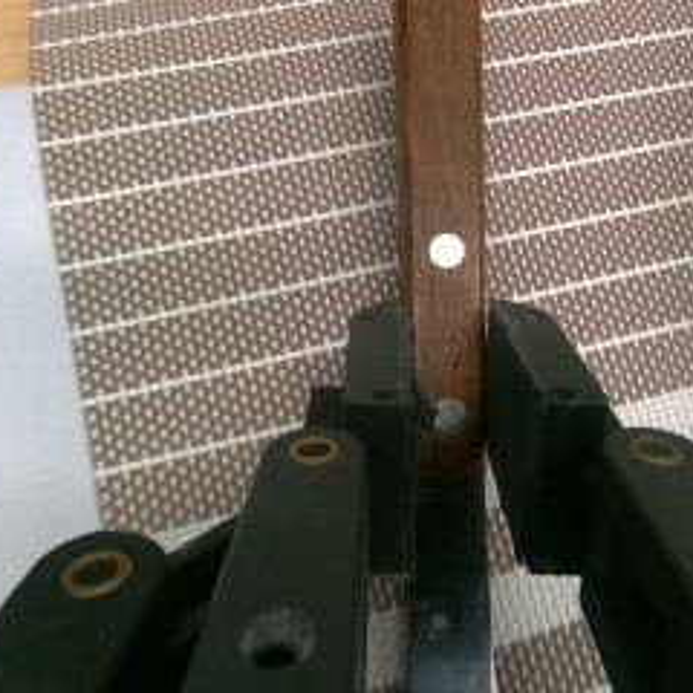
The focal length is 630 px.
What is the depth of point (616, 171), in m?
0.133
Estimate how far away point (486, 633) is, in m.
0.092
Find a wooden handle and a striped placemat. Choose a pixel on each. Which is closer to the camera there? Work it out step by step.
Wooden handle: pixel (437, 36), depth ≈ 10.0 cm
Striped placemat: pixel (682, 212), depth ≈ 13.2 cm
Comparison: 10.0 < 13.2
Closer: wooden handle
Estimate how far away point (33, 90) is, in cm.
12.7
